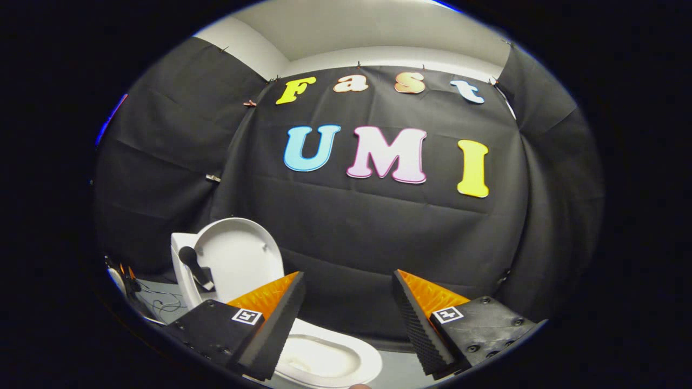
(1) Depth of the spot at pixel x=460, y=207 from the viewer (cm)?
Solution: About 67.5 cm.
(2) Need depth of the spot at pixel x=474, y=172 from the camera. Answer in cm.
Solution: About 68.6 cm.
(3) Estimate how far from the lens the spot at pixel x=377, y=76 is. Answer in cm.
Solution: About 100.3 cm.
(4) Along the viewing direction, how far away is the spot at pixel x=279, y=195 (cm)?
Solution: About 92.3 cm.
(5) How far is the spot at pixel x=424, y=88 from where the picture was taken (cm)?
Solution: About 87.5 cm.
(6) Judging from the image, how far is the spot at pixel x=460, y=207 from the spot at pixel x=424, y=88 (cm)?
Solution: About 92.2 cm.
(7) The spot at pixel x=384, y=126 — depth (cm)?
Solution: About 86.1 cm.
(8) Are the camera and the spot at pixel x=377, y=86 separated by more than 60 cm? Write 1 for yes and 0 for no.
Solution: 1
